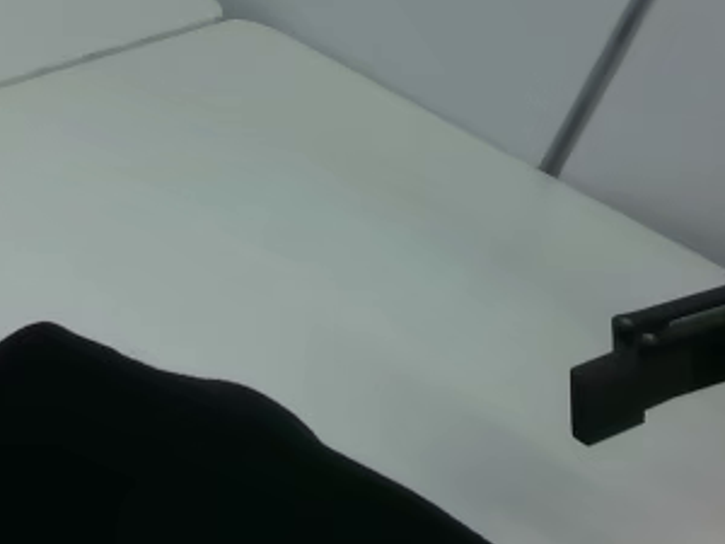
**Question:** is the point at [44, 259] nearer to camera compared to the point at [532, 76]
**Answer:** yes

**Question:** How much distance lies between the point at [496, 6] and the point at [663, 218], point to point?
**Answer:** roughly 14.4 centimetres

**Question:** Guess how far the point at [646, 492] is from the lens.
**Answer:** roughly 54.5 centimetres

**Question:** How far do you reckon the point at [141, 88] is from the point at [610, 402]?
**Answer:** roughly 33.7 centimetres

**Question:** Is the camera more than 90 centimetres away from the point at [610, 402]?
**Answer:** no

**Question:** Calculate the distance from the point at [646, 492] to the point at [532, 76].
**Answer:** roughly 31.7 centimetres

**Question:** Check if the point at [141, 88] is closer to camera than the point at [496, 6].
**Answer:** yes

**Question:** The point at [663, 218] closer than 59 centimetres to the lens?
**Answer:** no

